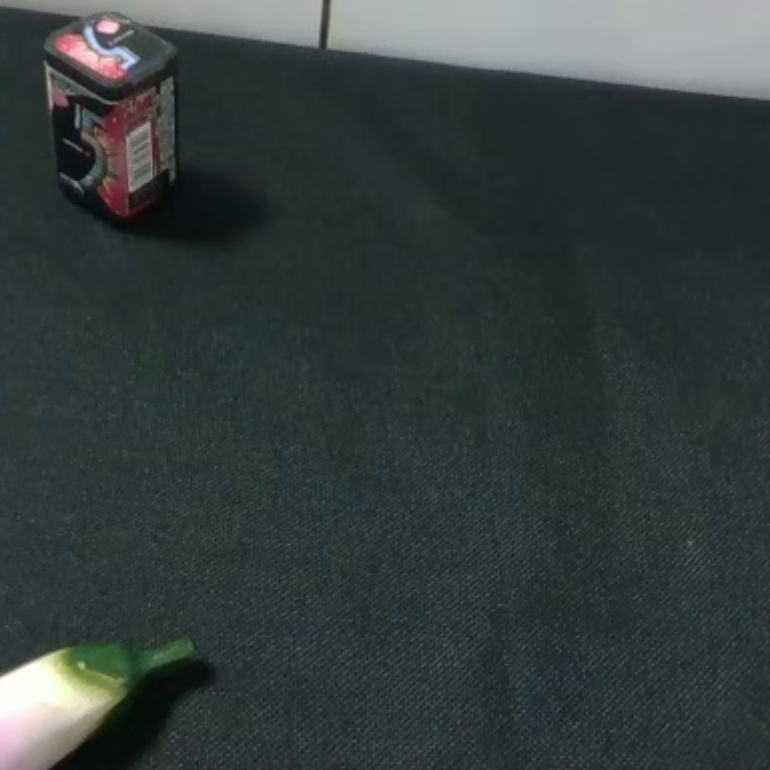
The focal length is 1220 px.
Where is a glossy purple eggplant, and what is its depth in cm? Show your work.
Position in the image: (53, 712)
Opposite edges: (16, 669), (79, 744)
Size in pixels = sqrt((79 - 16)^2 + (744 - 669)^2) = 98 px
Real size ≈ 2.9 cm
Distance from the camera = focal length * real size / size in pixels = 1220 * 2.9 / 98 = 36.1 cm
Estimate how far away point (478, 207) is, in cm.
58.7
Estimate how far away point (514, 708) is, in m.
0.41
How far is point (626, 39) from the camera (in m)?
0.67
